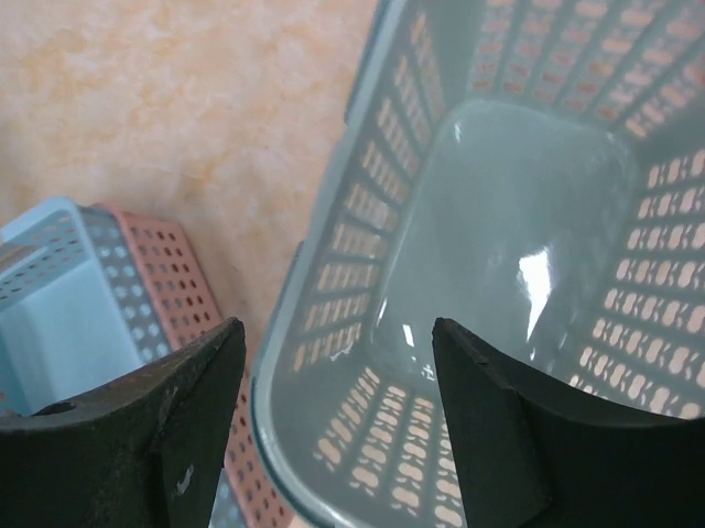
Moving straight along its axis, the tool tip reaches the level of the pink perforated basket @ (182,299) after 4in.
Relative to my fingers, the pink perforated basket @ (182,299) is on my left.
